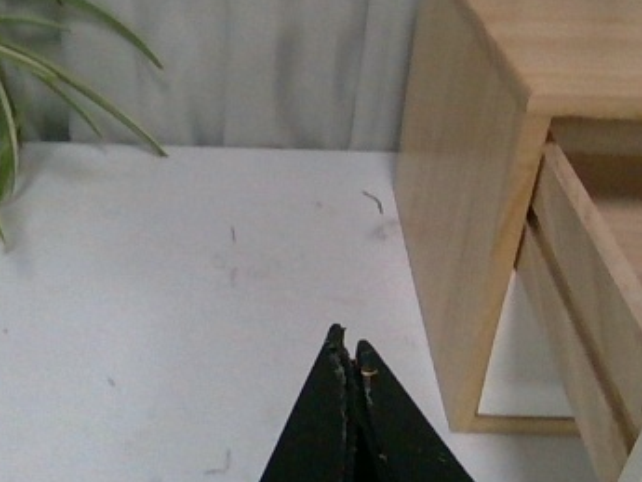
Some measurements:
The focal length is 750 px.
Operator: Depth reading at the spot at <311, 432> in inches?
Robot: 3.2 inches
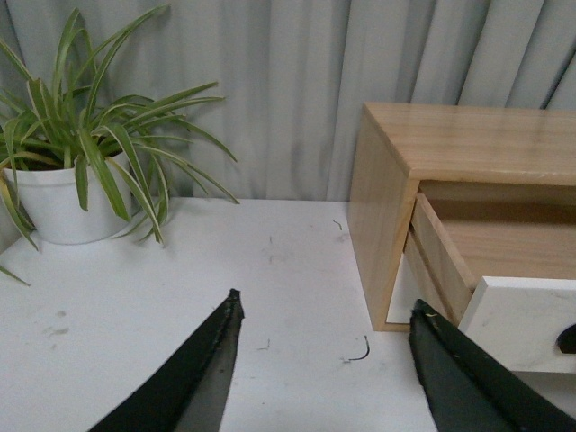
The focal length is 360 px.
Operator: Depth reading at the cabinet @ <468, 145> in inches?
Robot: 14.8 inches
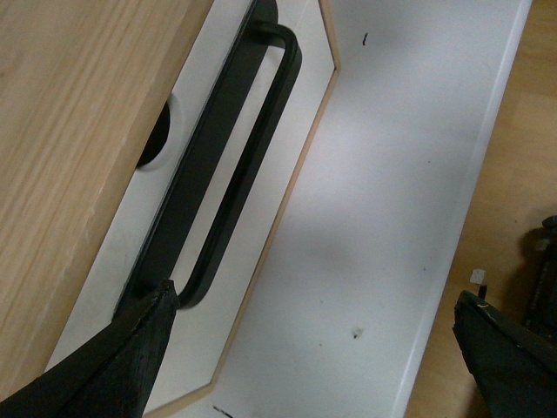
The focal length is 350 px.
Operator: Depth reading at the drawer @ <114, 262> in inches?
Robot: 6.3 inches
